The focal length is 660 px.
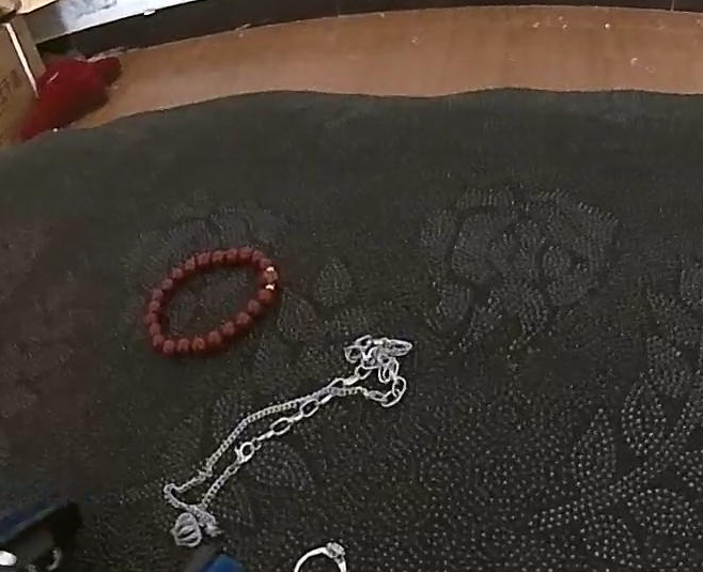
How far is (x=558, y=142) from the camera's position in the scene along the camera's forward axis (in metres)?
0.339

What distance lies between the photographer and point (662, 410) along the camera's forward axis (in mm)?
221

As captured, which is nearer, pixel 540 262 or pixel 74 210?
pixel 540 262

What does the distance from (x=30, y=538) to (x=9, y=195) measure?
0.309m

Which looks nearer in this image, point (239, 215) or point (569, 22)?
point (239, 215)

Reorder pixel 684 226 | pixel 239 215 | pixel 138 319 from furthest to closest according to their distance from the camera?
pixel 239 215 → pixel 138 319 → pixel 684 226

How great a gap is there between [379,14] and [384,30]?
10.1cm

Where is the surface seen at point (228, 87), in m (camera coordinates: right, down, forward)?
(-0.290, -0.441, 1.405)

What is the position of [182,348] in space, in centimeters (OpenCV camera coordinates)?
(-7.7, 2.6, 28.9)

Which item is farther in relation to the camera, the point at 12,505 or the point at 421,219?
the point at 421,219

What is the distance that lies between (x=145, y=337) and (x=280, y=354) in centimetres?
7.5

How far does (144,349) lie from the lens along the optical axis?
301 mm

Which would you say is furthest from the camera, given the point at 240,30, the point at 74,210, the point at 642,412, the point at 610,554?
the point at 240,30

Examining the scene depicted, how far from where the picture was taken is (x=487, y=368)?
25.1 cm

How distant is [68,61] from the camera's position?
1.528 m

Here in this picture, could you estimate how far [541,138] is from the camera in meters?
0.344

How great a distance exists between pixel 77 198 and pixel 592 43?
1177mm

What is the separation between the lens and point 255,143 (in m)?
0.395

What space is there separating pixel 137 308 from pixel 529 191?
205 mm

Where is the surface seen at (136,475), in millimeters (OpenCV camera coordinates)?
(-93, 74, 255)

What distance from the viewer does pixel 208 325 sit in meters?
0.301

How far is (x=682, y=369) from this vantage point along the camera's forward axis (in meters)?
0.230

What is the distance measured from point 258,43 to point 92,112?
43.7 cm
